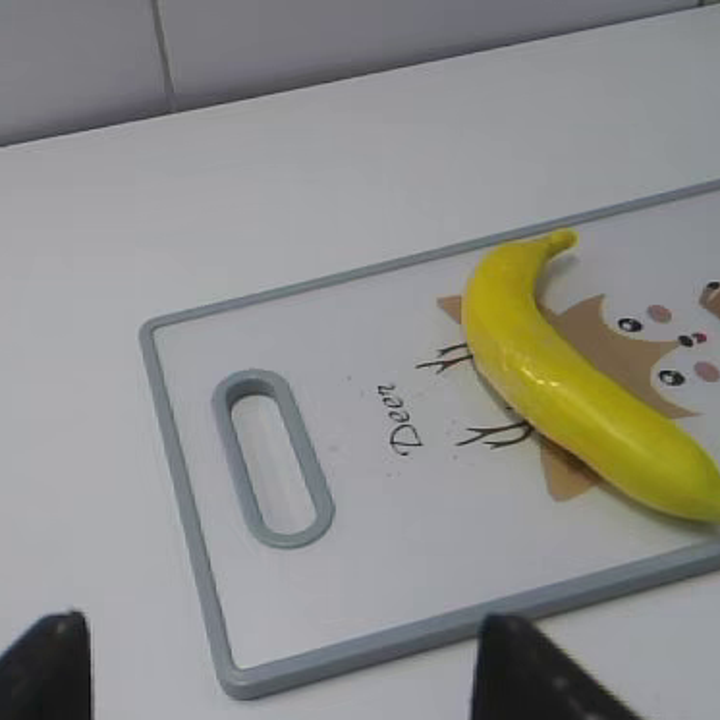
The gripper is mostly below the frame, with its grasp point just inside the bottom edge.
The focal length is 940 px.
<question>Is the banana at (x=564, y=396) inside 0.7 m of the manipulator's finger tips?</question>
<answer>Yes</answer>
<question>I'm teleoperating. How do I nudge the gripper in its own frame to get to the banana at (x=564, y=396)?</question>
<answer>Right: 0.127 m; down: 0.057 m; forward: 0.293 m</answer>
